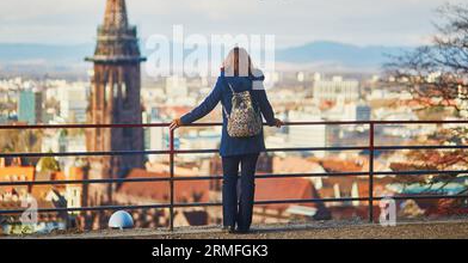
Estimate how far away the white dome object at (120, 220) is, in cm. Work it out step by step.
Opposite edges: (108, 220), (133, 220)
Physical size ≈ 26.7 cm
Size in the image = 133 − 108 = 25 px
Focal length ≈ 1020 px
Depth = focal length × physical size ÷ size in the image = 1020 × 26.7 ÷ 25 = 1089.4 cm
